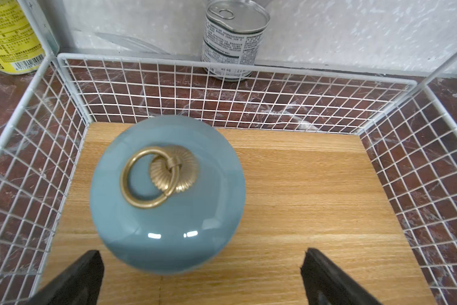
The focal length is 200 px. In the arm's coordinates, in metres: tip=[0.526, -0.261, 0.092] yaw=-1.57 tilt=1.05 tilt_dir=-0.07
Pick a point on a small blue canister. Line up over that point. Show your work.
Small blue canister: pixel (167, 191)
Spot straight below the gripper: (201, 259)
Error right in the picture: about -0.017 m
Error up in the picture: about 0.021 m
Picture right, in the arm's axes = (cos(yaw), sin(yaw)) = (cos(-1.57), sin(-1.57)) = (0.001, -1.000)
Picture up, in the arm's axes = (-sin(yaw), cos(yaw)) = (1.000, 0.001)
Move = error right * picture right + error up * picture up = -0.017 * (0.001, -1.000) + 0.021 * (1.000, 0.001) = (0.021, 0.017) m
Goal = tip + move = (0.526, -0.261) + (0.021, 0.017) = (0.547, -0.244) m
Length of the move = sqrt(0.021^2 + 0.017^2) = 0.027 m
Lined up before the move (within 0.02 m)? 0.027 >= 0.02, so no
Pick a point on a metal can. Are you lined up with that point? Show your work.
Metal can: pixel (238, 20)
Spot straight below the gripper: (201, 259)
Error right in the picture: about 0.043 m
Error up in the picture: about 0.227 m
Picture right, in the arm's axes = (cos(yaw), sin(yaw)) = (cos(-1.57), sin(-1.57)) = (0.001, -1.000)
Picture up, in the arm's axes = (-sin(yaw), cos(yaw)) = (1.000, 0.001)
Move = error right * picture right + error up * picture up = 0.043 * (0.001, -1.000) + 0.227 * (1.000, 0.001) = (0.227, -0.043) m
Goal = tip + move = (0.526, -0.261) + (0.227, -0.043) = (0.753, -0.304) m
Length of the move = sqrt(0.227^2 + (-0.043)^2) = 0.231 m
Lined up (within 0.02 m)? 0.231 >= 0.02, so no
